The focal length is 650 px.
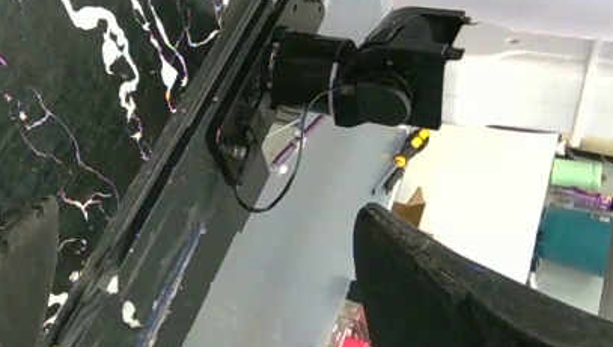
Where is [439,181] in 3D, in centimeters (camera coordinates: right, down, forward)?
(51.4, 2.8, 269.2)

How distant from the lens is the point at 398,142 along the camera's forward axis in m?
1.027

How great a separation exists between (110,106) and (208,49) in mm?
109

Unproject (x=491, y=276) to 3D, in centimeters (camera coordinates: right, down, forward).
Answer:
(2.7, 1.5, 10.3)

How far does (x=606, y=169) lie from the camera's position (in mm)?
2688

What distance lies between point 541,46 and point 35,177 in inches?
12.95

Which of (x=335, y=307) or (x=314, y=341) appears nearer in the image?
(x=314, y=341)

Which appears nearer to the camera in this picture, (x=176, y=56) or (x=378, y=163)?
(x=176, y=56)

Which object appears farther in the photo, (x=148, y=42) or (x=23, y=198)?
(x=148, y=42)

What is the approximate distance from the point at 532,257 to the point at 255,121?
7.322ft

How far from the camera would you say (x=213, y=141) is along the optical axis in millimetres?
468

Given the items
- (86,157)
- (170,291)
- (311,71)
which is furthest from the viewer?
(311,71)

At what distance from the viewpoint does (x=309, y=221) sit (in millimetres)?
716

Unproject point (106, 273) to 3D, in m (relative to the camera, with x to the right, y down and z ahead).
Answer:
(-0.122, 0.061, 0.389)

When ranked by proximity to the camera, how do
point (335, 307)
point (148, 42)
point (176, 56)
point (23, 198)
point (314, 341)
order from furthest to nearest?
point (335, 307) → point (314, 341) → point (176, 56) → point (148, 42) → point (23, 198)

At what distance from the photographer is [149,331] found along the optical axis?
1.464ft

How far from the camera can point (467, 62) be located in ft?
1.481

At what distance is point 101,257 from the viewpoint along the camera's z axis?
38.0 centimetres

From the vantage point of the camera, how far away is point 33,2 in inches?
11.17

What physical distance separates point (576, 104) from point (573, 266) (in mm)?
2369

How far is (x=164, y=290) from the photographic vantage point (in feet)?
1.495

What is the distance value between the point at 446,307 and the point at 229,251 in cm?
45.6

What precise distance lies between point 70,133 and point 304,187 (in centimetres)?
37.4
